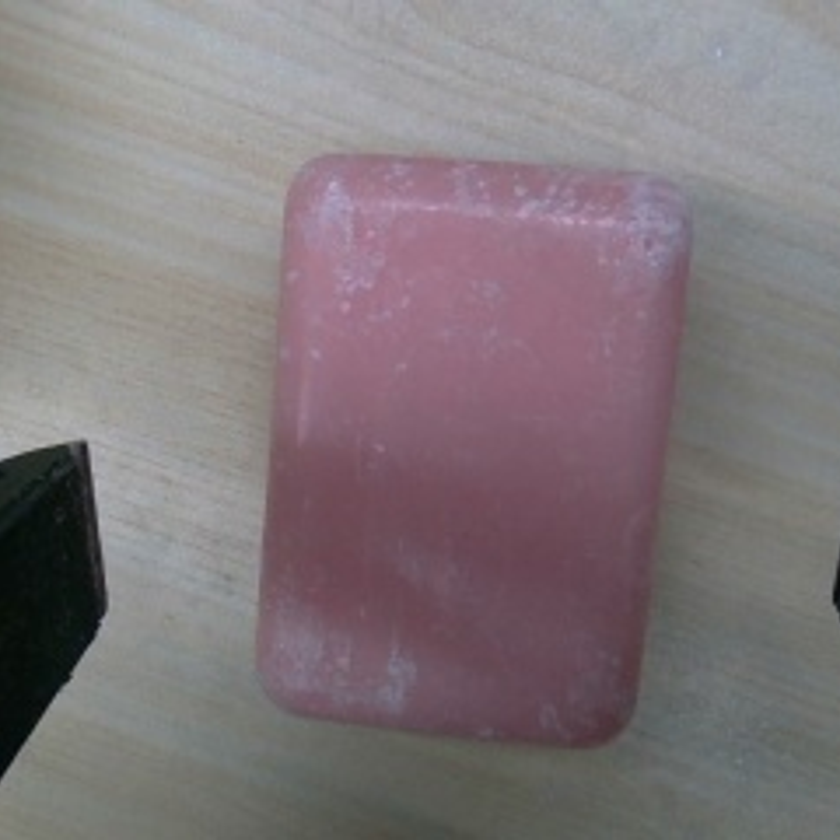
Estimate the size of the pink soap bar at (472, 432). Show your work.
Actual size ~ 7.4 cm
Endpoints: (451, 732), (492, 167)
Apparent size = sqrt((492 - 451)**2 + (732 - 167)**2) = 566 px
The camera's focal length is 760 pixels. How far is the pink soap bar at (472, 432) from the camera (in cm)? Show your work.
Distance from the camera = focal length * actual size / apparent size = 760 * 7.4 / 566 = 9.9 cm
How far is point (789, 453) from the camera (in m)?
0.122
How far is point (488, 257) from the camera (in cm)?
9.4
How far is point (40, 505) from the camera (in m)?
0.077
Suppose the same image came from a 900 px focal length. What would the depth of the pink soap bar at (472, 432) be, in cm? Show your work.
Distance from the camera = focal length * actual size / apparent size = 900 * 7.4 / 566 = 11.8 cm
